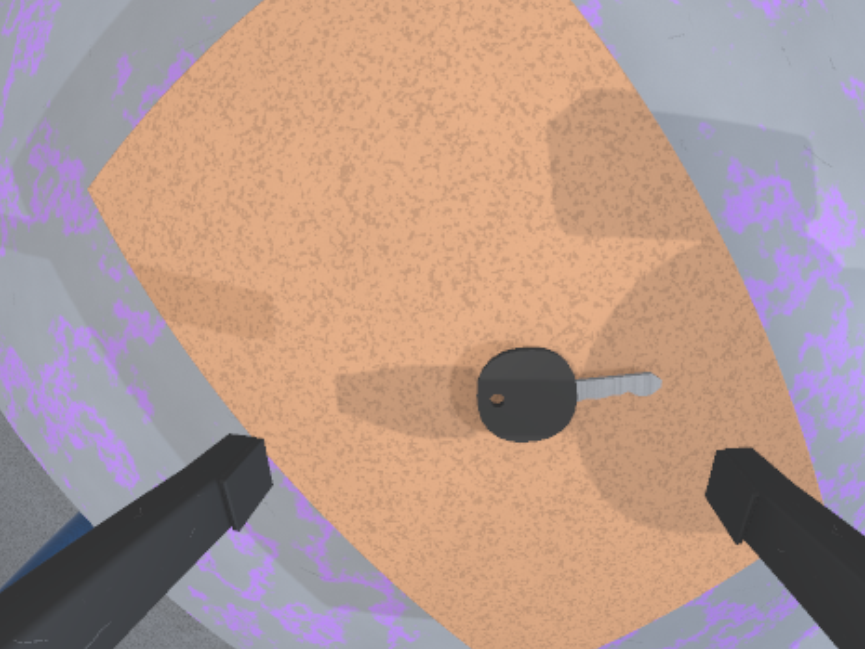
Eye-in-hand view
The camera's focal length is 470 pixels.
From the wrist camera's point of view, how high or low is the box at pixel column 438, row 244 relative to the gripper's aim? Answer in metres. 0.042 metres up
Which side would I find the key on relative to my fingers, left or right? Right
How far must the arm move sideways so the gripper is aligned with the box? Answer in metres. 0.014 metres to the left
How much distance separates the camera from the key? Answer in metres. 0.127 metres
